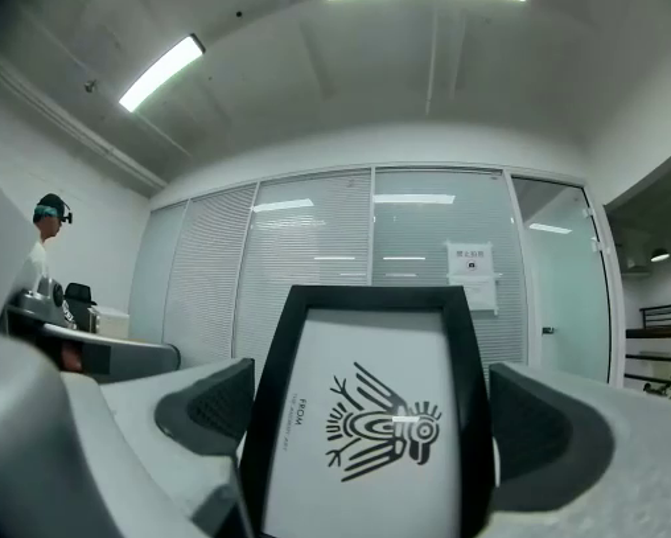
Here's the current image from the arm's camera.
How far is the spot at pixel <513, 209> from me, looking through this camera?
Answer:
Approximately 123.7cm
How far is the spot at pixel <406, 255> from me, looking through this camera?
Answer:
Approximately 141.4cm
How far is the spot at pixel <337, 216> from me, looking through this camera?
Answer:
Approximately 166.0cm
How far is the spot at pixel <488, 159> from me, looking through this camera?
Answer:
Approximately 139.3cm
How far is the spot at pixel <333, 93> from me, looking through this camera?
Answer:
Approximately 208.3cm
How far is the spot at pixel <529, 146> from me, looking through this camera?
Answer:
Approximately 128.0cm
